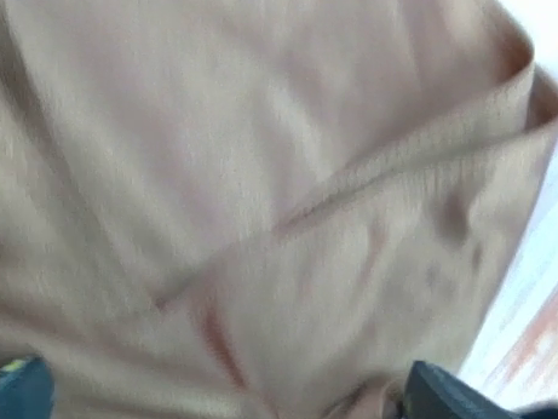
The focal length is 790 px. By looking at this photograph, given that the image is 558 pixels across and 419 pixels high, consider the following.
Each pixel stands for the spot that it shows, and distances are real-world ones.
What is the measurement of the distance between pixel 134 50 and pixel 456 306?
153 mm

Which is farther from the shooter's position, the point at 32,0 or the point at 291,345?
the point at 291,345

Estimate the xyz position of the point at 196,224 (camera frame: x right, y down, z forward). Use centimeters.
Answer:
(-2.1, 0.4, 19.4)

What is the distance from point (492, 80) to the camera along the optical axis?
11.29 inches

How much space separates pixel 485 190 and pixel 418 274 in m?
0.045

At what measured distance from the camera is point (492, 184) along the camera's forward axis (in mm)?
284

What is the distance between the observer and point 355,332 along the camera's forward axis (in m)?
0.237

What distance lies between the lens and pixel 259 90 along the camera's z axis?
8.22 inches

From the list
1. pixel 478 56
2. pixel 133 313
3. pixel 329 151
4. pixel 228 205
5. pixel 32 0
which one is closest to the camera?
pixel 32 0

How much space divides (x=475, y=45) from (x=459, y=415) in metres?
0.188

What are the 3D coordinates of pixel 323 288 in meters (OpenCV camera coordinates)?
(0.012, 0.023, 0.224)

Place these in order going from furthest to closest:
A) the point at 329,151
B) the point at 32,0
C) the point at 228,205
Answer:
1. the point at 329,151
2. the point at 228,205
3. the point at 32,0

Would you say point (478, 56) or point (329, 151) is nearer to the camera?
point (329, 151)

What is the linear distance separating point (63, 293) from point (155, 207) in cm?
3.1

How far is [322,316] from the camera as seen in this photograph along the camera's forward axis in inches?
8.85

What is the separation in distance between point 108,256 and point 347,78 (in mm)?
95

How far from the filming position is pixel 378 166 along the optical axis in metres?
0.242

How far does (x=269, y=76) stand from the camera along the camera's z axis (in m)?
0.211

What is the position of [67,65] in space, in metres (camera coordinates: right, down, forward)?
(-0.045, -0.030, 0.166)

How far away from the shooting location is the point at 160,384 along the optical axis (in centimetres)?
18.5

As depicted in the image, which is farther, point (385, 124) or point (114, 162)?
point (385, 124)

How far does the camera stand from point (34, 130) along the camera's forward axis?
16.1 centimetres

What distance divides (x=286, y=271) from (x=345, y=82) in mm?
59
